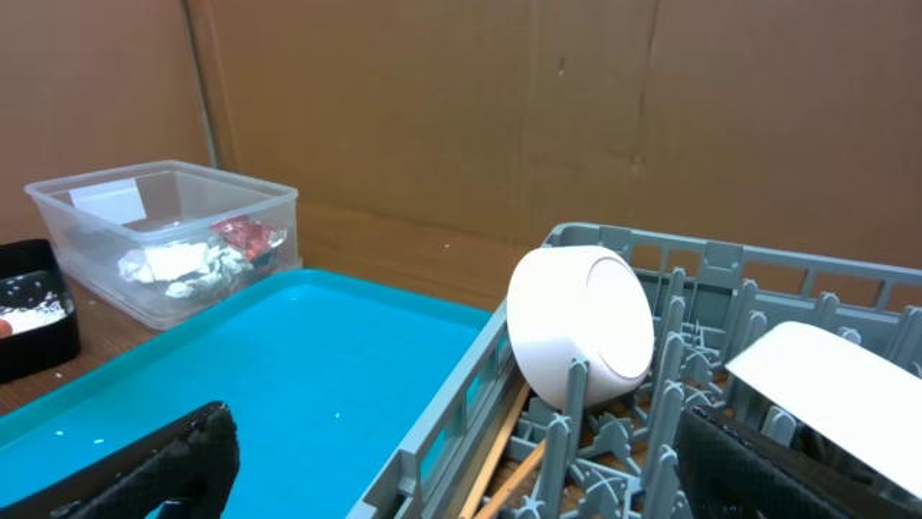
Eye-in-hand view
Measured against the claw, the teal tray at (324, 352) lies left.
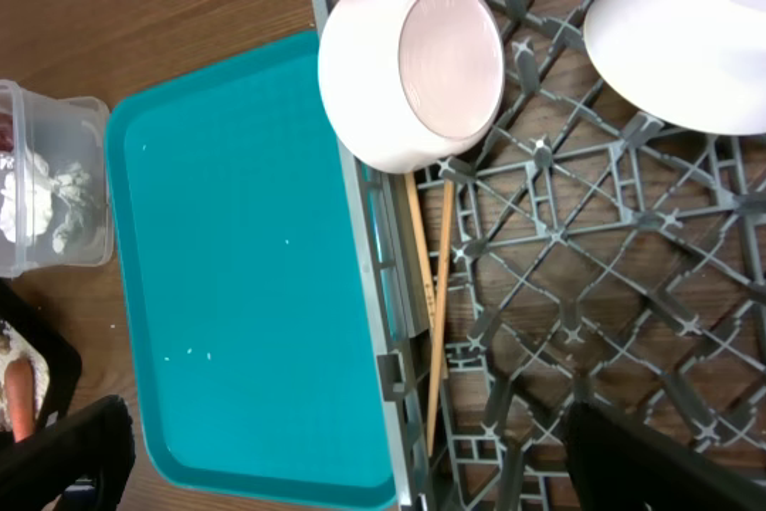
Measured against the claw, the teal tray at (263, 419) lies left.
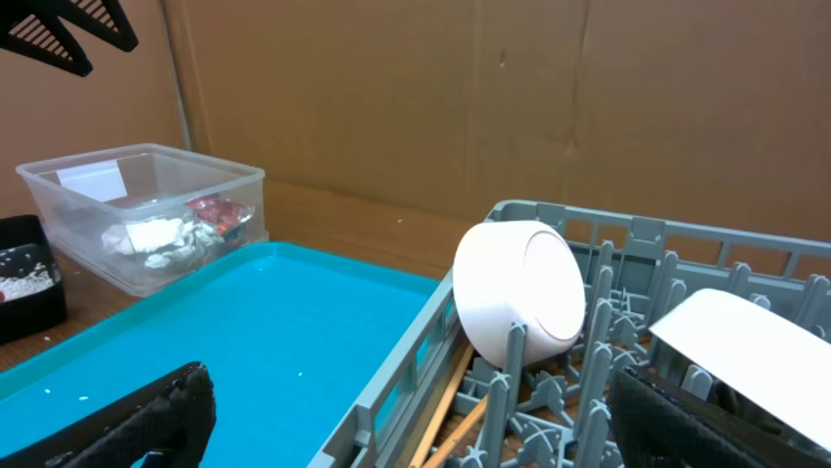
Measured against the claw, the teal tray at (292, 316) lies left.
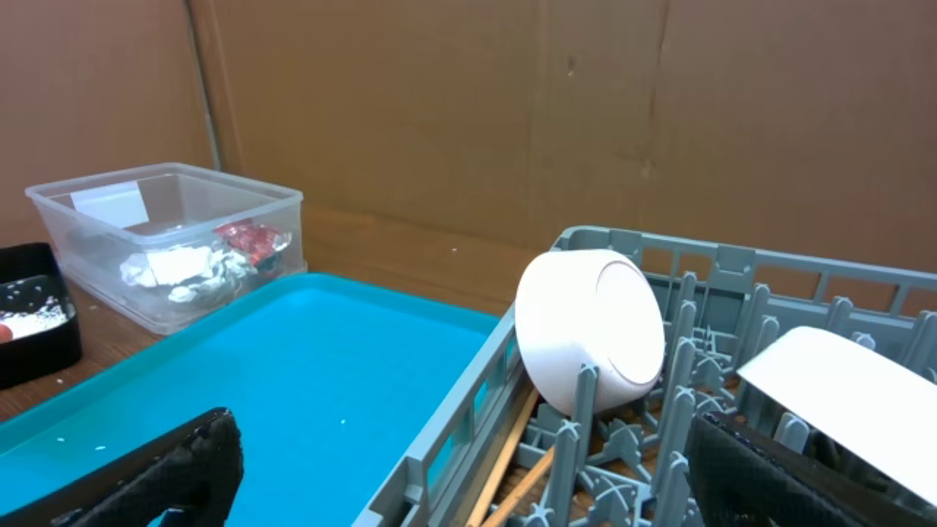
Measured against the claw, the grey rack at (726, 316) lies right.
